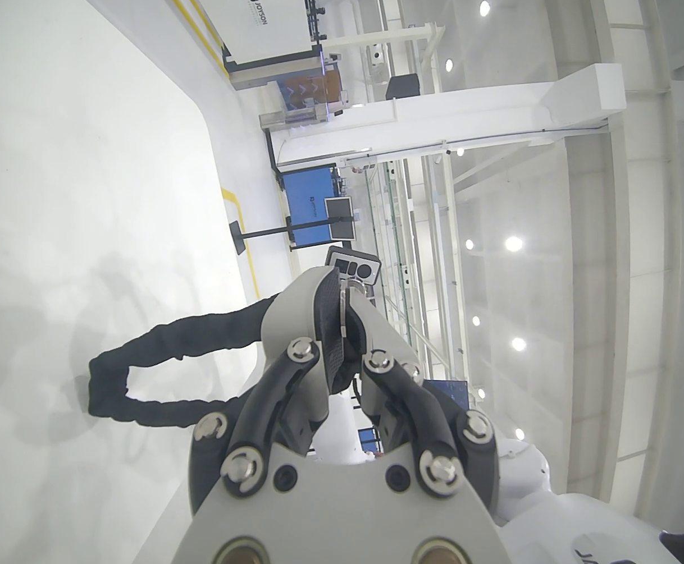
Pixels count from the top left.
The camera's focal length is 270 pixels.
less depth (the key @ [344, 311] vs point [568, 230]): the key @ [344, 311]
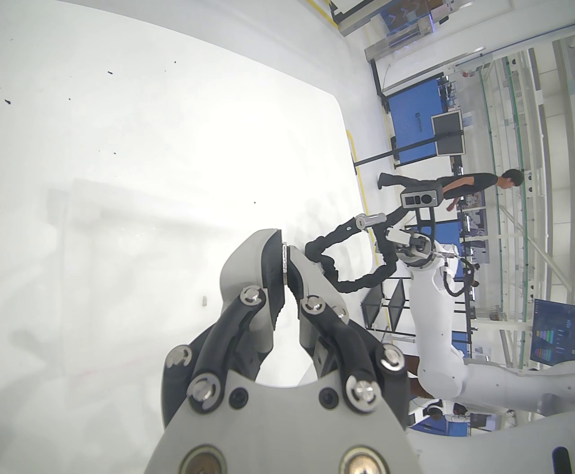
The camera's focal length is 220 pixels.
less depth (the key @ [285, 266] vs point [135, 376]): the key @ [285, 266]
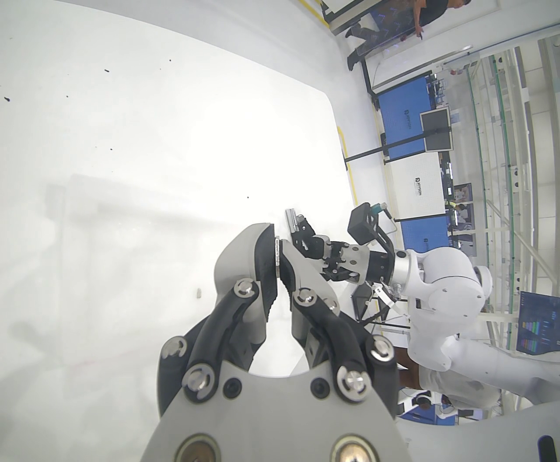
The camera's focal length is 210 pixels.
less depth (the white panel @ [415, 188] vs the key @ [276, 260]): the key
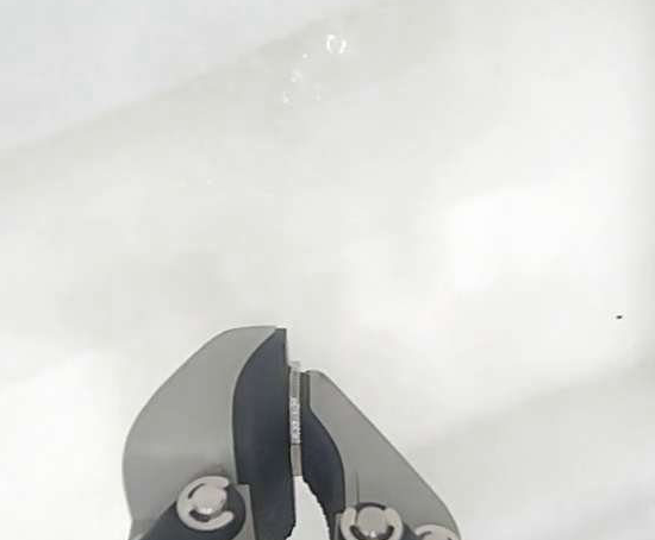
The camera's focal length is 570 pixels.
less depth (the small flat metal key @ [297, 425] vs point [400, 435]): the small flat metal key @ [297, 425]
